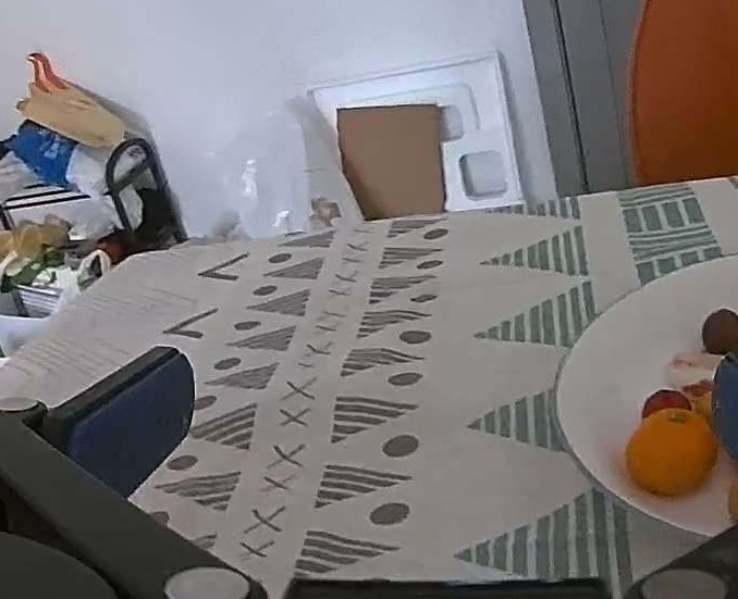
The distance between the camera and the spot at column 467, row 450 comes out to 40 cm.
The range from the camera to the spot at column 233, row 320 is 58 cm.
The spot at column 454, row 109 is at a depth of 180 cm.
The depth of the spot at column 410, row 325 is 51 cm.
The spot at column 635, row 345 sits 40 cm from the camera.
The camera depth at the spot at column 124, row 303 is 65 cm.
